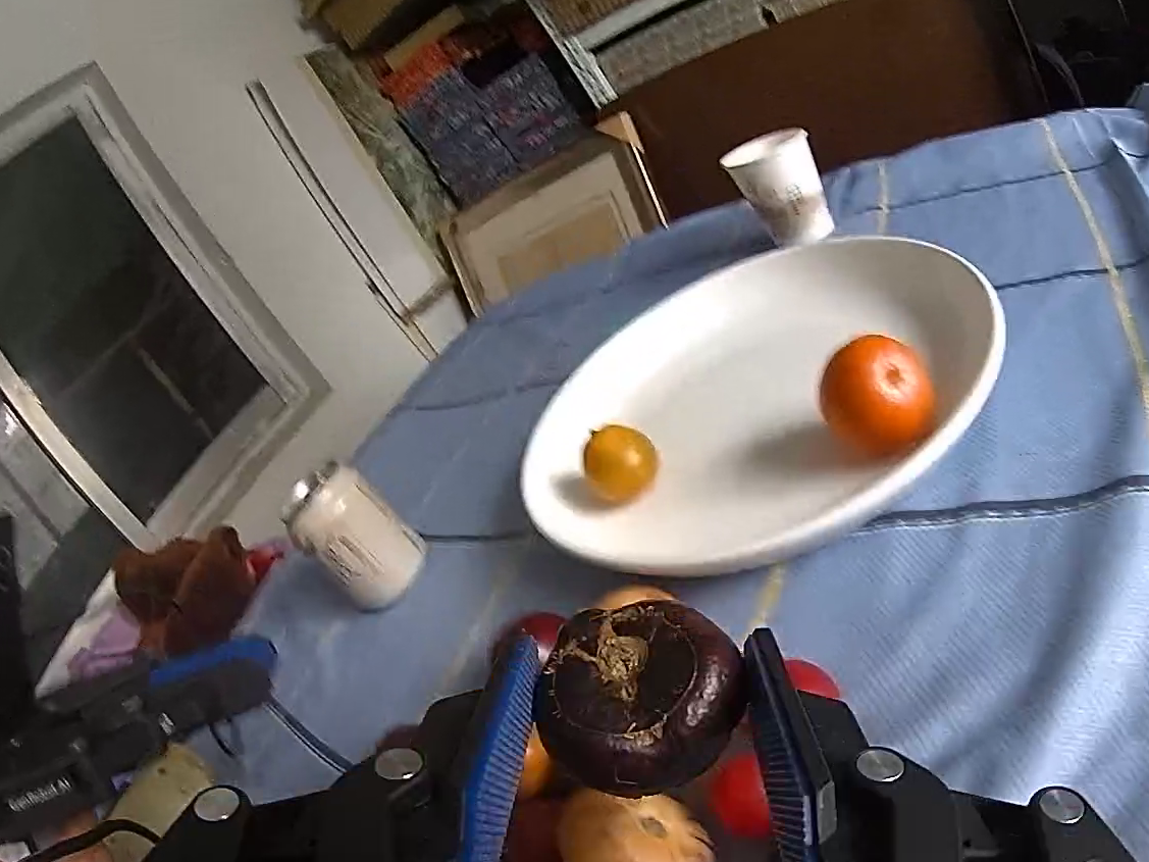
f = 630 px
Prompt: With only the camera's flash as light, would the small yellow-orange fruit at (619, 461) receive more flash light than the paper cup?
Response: yes

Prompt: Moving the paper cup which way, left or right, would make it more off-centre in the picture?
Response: right

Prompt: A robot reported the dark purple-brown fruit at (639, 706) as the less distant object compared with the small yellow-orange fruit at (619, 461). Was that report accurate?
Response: yes

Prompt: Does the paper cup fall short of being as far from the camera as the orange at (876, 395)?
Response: no

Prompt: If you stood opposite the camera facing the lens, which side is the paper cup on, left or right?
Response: left

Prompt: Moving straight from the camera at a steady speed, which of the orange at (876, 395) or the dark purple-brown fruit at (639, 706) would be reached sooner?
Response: the dark purple-brown fruit

